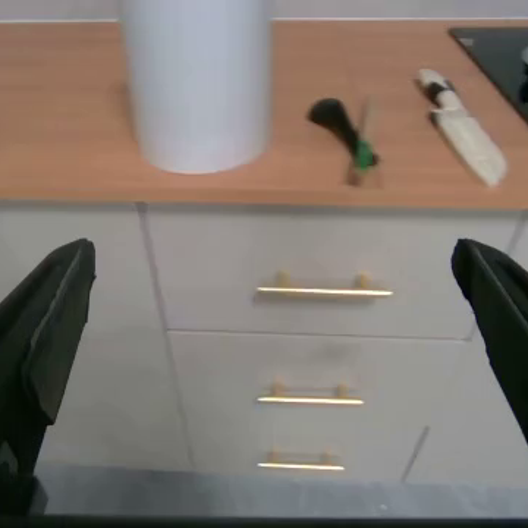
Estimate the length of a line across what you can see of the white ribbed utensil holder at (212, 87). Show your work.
True size ≈ 13.3 cm
Edges: (128, 87), (269, 87)
Size in pixels = 269 − 128 = 141 px
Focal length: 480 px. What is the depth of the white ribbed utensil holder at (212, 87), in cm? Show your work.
Distance = focal length × true size / size in pixels = 480 × 13.3 / 141 = 45.3 cm
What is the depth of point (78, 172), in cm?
47.6
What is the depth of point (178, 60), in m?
0.400
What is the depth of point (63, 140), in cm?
52.0
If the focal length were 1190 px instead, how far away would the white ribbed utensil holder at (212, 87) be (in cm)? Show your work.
Distance = focal length × true size / size in pixels = 1190 × 13.3 / 141 = 112.2 cm
